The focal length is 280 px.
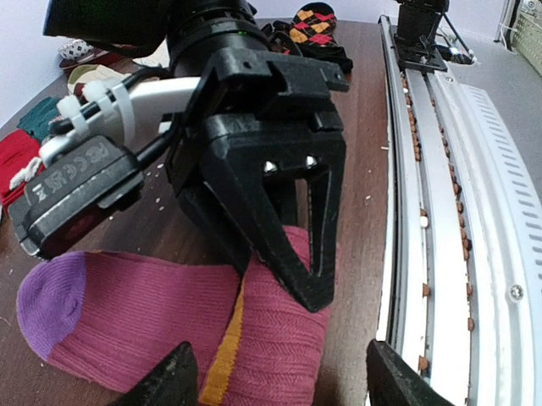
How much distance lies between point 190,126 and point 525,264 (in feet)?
0.705

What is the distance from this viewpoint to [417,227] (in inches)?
6.73

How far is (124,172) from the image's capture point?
88 millimetres

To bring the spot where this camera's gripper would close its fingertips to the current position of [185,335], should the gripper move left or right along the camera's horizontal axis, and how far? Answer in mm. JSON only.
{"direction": "left", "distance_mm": 48}

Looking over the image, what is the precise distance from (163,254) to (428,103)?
28.7 cm

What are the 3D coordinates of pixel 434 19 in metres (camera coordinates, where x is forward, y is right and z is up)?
(0.294, 0.218, 0.268)

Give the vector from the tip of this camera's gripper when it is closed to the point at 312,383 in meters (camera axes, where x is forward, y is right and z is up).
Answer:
(0.006, 0.013, -0.017)

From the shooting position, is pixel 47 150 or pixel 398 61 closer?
pixel 47 150

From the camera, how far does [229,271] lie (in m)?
0.143

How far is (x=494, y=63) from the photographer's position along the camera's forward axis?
1.114 feet

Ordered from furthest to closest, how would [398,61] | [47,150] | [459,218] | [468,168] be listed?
[398,61]
[468,168]
[459,218]
[47,150]

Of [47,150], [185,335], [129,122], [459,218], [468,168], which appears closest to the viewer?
[47,150]

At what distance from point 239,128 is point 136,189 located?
0.045m

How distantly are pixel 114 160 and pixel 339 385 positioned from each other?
13.7cm

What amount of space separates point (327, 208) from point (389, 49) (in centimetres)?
36.4

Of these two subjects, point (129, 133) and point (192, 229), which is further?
point (192, 229)

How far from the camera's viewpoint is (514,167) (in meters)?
0.190

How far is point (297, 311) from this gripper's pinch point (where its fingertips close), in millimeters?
21

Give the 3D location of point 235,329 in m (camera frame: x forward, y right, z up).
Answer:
(0.108, -0.017, -0.048)

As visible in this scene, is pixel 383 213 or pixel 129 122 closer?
pixel 129 122

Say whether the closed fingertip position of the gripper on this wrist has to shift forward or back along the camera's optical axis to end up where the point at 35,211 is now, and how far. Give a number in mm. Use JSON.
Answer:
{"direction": "back", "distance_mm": 26}

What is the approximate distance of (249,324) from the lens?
0.348 feet

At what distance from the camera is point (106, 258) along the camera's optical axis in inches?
6.08

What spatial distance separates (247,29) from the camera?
12.3 centimetres

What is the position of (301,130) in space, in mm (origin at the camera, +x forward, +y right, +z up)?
(113, 9, 33)

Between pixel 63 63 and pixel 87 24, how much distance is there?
0.621 m

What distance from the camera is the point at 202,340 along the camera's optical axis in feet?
0.421
